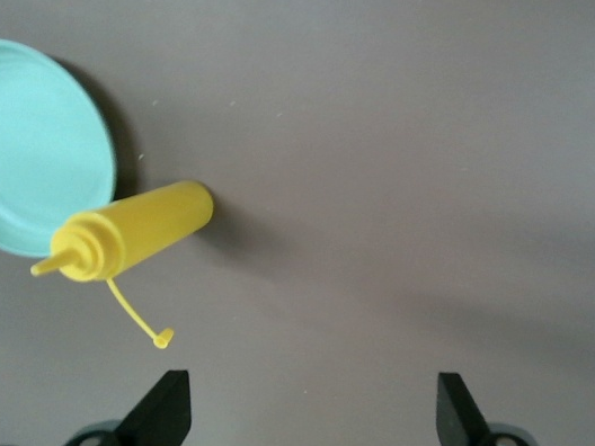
The left/right displacement of the bottle near 127,232 relative to the tool tip is one hundred thirty-four millimetres to the left.
In my own camera frame, to point at the bottle near 127,232 I have to go up.
The approach depth from the fingertips to the bottle near 127,232 is about one hundred thirty-three millimetres.
